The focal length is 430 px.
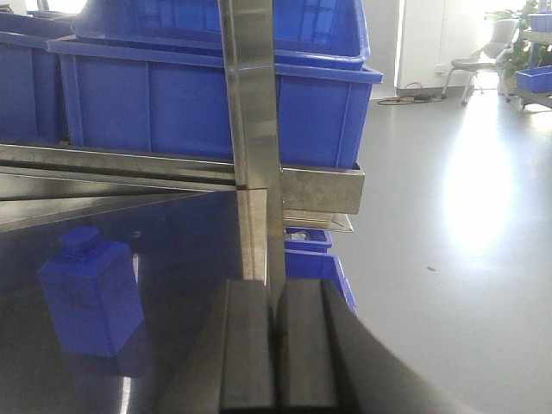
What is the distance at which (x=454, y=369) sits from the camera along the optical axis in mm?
1299

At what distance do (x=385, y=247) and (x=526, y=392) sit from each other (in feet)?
2.805

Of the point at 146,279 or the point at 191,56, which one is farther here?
the point at 191,56

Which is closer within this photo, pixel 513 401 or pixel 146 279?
pixel 146 279

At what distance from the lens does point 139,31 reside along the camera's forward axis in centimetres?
85.7

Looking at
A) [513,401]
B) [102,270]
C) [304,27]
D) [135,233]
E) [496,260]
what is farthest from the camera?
[496,260]

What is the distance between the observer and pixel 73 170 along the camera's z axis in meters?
0.630

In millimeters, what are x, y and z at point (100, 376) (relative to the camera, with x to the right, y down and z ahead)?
(-120, 126, 291)

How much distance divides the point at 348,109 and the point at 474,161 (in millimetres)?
2618

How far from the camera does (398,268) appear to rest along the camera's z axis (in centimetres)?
181.6

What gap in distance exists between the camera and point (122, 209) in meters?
0.562

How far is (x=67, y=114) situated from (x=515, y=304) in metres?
1.584

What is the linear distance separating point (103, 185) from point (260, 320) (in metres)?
0.575

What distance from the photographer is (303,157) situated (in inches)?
25.91

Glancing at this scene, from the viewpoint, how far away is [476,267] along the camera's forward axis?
1783mm

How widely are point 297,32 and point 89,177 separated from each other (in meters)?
0.532

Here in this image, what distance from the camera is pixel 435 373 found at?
50.79 inches

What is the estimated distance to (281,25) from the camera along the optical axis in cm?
89.3

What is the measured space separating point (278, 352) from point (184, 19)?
0.916 metres

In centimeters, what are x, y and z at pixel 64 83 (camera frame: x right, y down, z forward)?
(-30.5, -15.7, 61.4)

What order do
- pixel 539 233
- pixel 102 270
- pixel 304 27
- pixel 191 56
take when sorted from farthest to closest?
pixel 539 233
pixel 304 27
pixel 191 56
pixel 102 270

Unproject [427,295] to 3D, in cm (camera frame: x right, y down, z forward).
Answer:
(57.9, 39.6, 163.9)

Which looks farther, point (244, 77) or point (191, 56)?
point (191, 56)
